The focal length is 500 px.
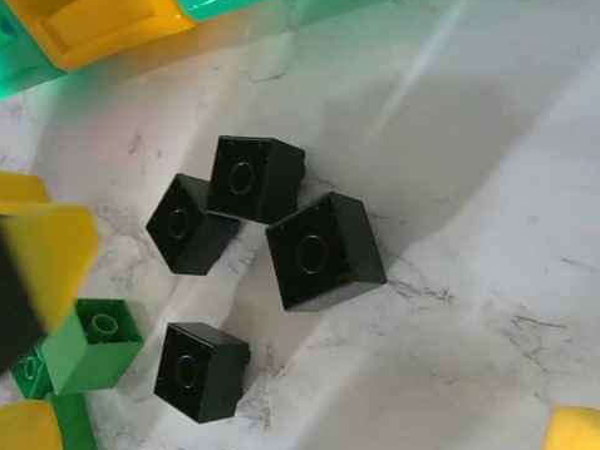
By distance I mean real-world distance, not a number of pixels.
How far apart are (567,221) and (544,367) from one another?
0.137 feet

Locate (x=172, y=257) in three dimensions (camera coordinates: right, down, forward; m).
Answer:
(-0.055, 0.014, 0.211)

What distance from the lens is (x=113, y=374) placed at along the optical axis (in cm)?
25.7

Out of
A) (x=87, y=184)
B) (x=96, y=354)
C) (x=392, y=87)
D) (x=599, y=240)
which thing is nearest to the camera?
(x=599, y=240)

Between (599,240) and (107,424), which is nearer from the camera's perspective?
(599,240)

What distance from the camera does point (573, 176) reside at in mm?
139

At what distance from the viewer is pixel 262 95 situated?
22.3 cm

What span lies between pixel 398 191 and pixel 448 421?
77 millimetres

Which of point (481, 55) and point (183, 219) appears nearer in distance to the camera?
point (481, 55)

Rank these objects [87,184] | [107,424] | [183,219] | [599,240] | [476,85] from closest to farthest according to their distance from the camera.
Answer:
[599,240] < [476,85] < [183,219] < [107,424] < [87,184]

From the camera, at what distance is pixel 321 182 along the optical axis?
0.639 ft

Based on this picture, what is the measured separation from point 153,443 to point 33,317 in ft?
0.442

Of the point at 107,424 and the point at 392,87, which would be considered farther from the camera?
the point at 107,424

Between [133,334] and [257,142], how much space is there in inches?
5.24

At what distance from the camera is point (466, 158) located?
15.9 cm

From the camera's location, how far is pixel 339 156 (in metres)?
0.191

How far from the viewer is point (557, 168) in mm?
142

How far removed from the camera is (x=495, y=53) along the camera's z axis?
158 mm

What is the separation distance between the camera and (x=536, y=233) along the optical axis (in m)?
0.143

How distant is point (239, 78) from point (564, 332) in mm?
174

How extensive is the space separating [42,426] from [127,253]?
19.5cm

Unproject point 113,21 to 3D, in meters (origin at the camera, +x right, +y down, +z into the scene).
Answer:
(-0.091, -0.099, 0.242)

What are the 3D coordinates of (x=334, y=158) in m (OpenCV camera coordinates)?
(0.013, -0.026, 0.193)
